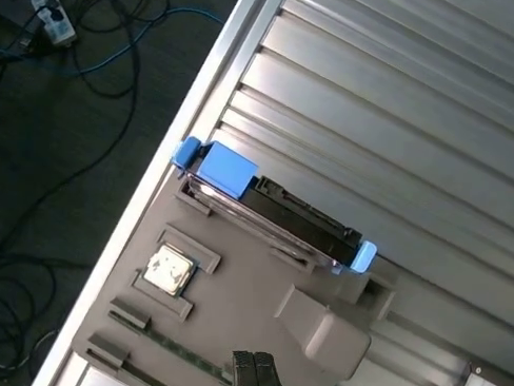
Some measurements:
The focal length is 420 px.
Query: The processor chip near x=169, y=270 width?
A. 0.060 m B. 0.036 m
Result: B
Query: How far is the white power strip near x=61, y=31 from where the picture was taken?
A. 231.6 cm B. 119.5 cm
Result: B
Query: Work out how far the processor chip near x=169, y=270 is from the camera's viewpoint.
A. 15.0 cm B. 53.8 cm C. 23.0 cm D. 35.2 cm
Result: D
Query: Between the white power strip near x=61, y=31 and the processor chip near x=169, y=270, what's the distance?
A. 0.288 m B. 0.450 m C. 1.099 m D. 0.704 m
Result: C
